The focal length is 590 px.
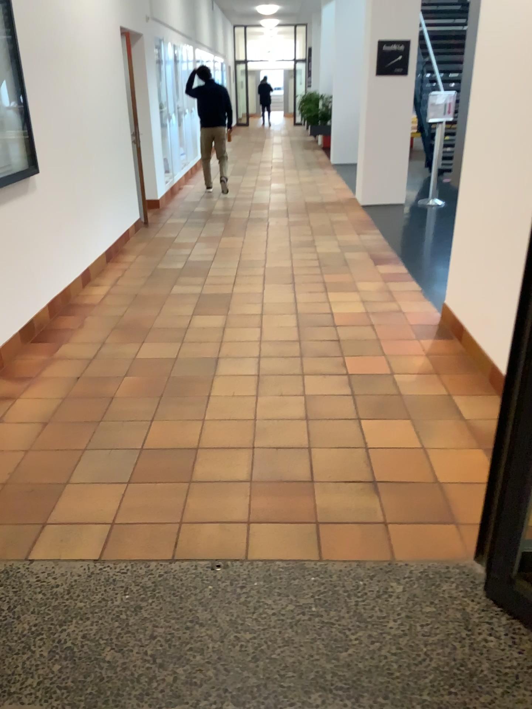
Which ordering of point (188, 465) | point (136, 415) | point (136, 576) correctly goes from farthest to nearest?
point (136, 415) > point (188, 465) > point (136, 576)

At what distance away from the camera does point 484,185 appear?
128 inches

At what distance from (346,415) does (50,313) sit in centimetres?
248

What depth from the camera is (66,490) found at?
2.36m

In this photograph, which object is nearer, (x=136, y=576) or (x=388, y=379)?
(x=136, y=576)

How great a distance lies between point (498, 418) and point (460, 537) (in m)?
0.55

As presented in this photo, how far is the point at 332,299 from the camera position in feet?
14.6

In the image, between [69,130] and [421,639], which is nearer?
[421,639]

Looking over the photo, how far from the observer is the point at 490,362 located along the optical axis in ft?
10.3

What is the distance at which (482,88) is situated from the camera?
3.32 m

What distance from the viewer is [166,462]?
8.26 feet

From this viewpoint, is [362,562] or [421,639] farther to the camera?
[362,562]

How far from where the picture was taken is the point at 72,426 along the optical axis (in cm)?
282

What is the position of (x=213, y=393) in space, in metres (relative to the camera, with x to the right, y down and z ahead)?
(-0.27, 0.24, 3.09)

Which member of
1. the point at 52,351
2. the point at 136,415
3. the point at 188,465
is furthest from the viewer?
the point at 52,351

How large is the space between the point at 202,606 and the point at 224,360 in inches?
71.5

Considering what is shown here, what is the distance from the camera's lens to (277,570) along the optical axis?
1960 millimetres

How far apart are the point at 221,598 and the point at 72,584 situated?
49 centimetres

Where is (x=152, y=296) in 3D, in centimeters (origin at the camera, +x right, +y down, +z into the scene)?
(-88, -39, 459)

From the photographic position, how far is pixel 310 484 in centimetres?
236

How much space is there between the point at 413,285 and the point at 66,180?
9.30 feet

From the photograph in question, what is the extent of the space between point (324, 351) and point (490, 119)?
1577mm

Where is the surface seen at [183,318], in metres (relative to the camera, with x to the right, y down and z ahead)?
(-0.58, -0.20, 4.14)
